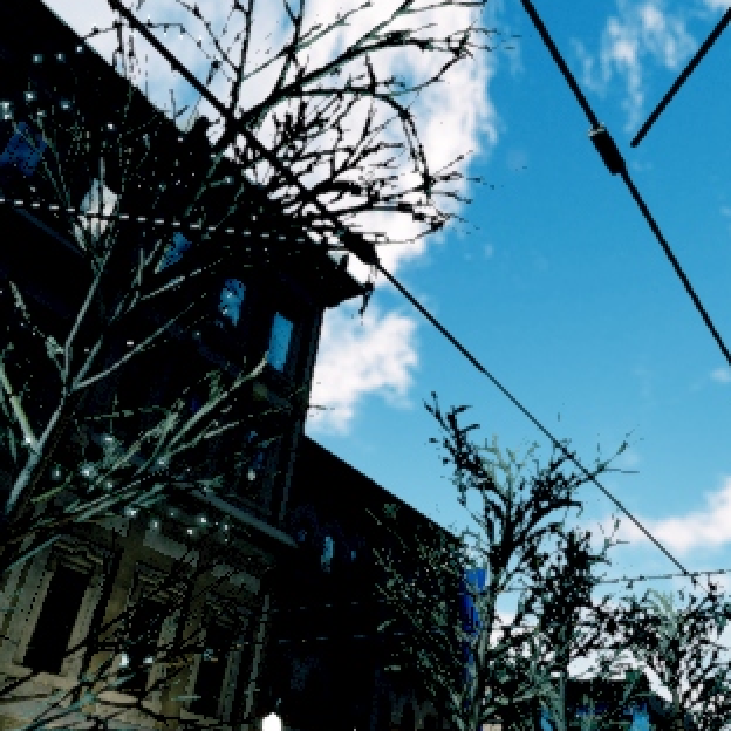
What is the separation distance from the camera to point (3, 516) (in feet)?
24.1

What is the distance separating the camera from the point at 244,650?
14.2 m

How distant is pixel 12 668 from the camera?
10.7 meters

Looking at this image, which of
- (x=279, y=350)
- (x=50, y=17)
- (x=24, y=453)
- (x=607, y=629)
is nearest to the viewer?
(x=24, y=453)

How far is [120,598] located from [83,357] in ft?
12.8

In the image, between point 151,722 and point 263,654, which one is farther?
point 263,654

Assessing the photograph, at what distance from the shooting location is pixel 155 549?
12922 millimetres

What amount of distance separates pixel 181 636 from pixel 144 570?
1.26 metres

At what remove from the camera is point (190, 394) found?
1441 centimetres

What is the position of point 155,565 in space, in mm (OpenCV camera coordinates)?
(-3482, 3225, 12821)

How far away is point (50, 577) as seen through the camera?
37.4 ft

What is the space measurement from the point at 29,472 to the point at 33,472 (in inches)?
1.7

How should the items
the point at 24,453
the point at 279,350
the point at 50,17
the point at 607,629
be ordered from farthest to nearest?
the point at 607,629 > the point at 279,350 > the point at 50,17 > the point at 24,453

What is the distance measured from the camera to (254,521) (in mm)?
14622

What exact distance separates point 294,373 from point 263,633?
5.51 m

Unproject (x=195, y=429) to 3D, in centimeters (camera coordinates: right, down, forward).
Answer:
(-323, 113, 1440)

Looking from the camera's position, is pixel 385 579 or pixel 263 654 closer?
pixel 263 654

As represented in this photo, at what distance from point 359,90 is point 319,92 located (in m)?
0.43

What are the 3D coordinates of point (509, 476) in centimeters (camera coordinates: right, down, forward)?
(290, 216, 1547)

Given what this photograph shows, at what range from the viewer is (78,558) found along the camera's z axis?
1178cm

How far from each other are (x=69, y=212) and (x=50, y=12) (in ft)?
37.9

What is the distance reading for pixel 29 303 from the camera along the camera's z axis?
39.9ft

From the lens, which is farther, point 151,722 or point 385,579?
point 385,579
